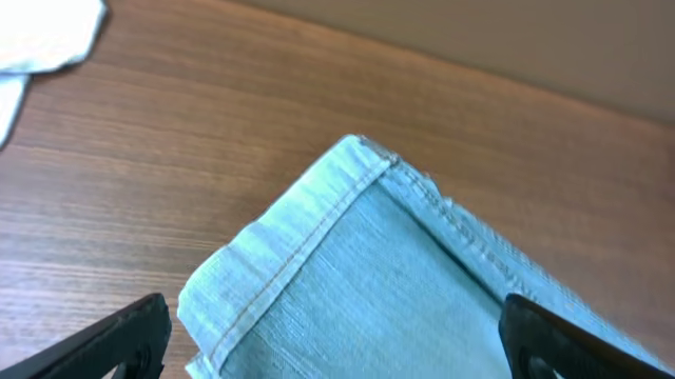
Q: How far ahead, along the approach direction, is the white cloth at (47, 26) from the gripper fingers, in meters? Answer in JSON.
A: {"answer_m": 0.191}
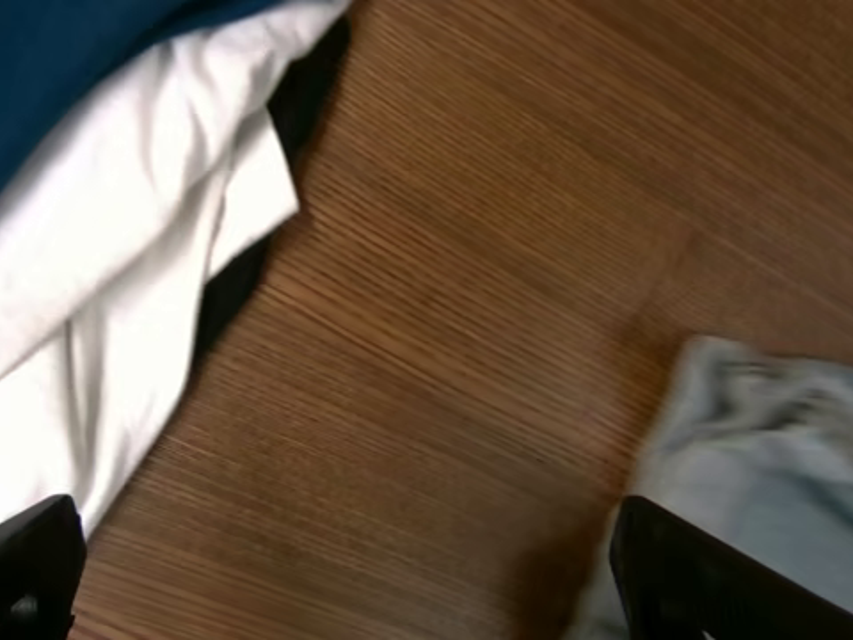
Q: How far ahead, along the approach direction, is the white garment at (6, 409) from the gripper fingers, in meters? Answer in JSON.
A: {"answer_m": 0.061}
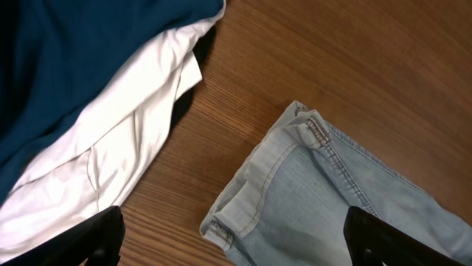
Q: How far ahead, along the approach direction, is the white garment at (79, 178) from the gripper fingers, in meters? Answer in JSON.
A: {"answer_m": 0.098}
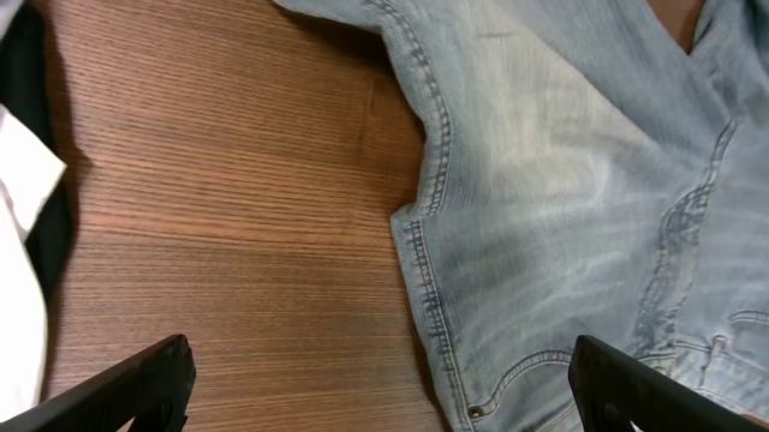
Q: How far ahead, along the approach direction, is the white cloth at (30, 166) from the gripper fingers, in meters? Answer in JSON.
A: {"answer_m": 0.073}
